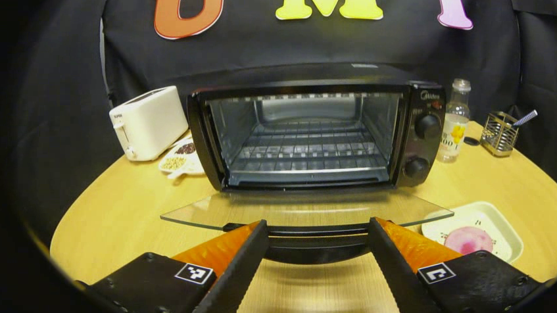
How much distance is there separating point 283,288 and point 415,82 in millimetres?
310

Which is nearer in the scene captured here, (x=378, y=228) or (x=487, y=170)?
(x=378, y=228)

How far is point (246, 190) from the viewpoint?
31.4 cm

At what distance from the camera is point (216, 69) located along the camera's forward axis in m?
0.609

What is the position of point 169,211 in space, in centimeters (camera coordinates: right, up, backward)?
(-19.4, -11.0, -31.9)

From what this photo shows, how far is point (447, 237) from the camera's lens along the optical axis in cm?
19.0

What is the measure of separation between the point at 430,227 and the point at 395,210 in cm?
6.2

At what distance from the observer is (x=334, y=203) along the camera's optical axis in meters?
0.300

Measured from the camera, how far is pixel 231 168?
0.321 metres

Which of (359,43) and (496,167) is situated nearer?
(496,167)

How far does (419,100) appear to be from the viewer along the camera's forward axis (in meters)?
0.192

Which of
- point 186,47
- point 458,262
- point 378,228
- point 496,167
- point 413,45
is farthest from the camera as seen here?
point 186,47

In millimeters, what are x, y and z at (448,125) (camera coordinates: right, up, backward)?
(315, 58, -294)

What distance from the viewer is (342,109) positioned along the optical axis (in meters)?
0.450

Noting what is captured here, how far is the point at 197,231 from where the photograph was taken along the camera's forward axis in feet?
0.914

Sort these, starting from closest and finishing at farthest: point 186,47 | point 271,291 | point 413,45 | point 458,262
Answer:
point 458,262 < point 271,291 < point 413,45 < point 186,47

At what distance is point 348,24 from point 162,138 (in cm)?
64.7

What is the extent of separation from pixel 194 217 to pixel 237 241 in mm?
217

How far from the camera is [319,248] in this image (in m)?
0.141

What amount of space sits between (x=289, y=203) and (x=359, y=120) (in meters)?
0.270

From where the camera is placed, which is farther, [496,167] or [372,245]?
[496,167]

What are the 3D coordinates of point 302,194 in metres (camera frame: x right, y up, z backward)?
(0.036, -0.069, -0.326)

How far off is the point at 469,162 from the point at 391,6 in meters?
0.588
